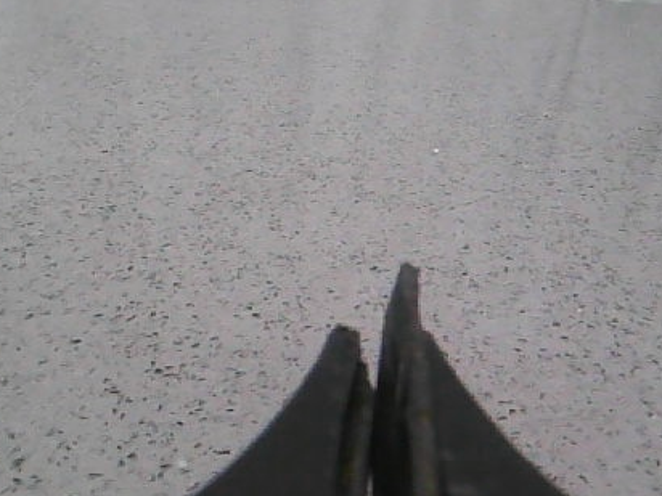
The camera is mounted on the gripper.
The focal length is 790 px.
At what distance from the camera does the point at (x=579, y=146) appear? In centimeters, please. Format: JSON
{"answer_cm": 39.9}
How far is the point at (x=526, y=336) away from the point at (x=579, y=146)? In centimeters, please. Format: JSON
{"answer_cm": 17.7}
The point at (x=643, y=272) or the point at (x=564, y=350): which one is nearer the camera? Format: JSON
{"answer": "point at (x=564, y=350)"}
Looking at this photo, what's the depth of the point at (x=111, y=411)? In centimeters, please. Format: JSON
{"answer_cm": 22.3}
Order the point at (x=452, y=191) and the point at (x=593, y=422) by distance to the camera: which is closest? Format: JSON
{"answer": "point at (x=593, y=422)"}
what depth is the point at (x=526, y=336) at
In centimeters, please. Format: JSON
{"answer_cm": 25.6}
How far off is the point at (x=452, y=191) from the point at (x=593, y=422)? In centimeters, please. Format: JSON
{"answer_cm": 14.9}
